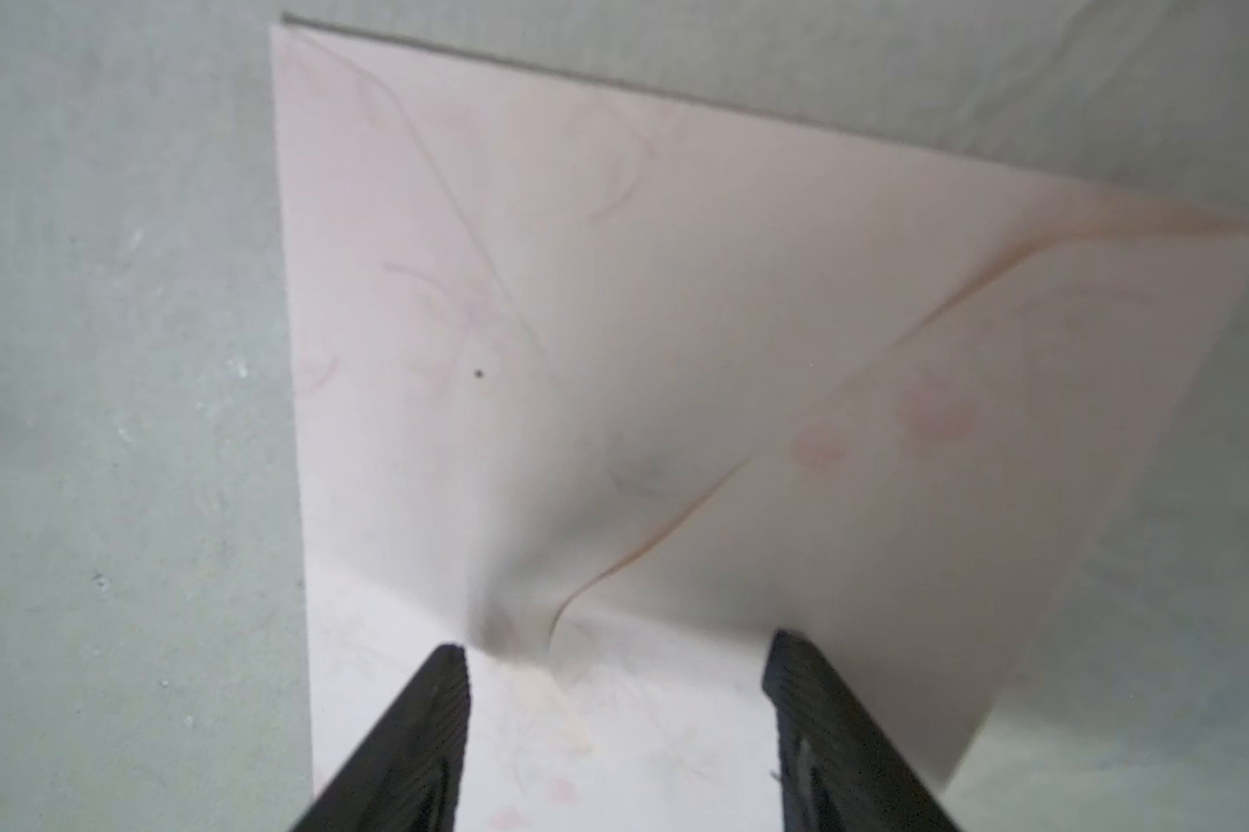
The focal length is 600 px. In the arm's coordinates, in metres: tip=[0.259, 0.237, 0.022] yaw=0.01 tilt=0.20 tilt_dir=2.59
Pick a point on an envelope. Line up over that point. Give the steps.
Envelope: at (719, 377)
Going straight down, the gripper lands at: (625, 642)
Offset right in the picture ≈ 0.013 m
Offset up in the picture ≈ 0.048 m
Picture right, in the arm's axes = (cos(yaw), sin(yaw)) = (cos(0.01), sin(0.01)) = (1.000, 0.010)
Picture up, in the arm's axes = (-sin(yaw), cos(yaw)) = (-0.010, 1.000)
Move = offset right * picture right + offset up * picture up = 0.013 * (1.000, 0.010) + 0.048 * (-0.010, 1.000) = (0.013, 0.048) m
New position = tip + move = (0.259, 0.237) + (0.013, 0.048) = (0.272, 0.285) m
Length of the move = sqrt(0.013^2 + 0.048^2) = 0.050 m
Already lined up (within 0.02 m)? 0.050 >= 0.02, so no
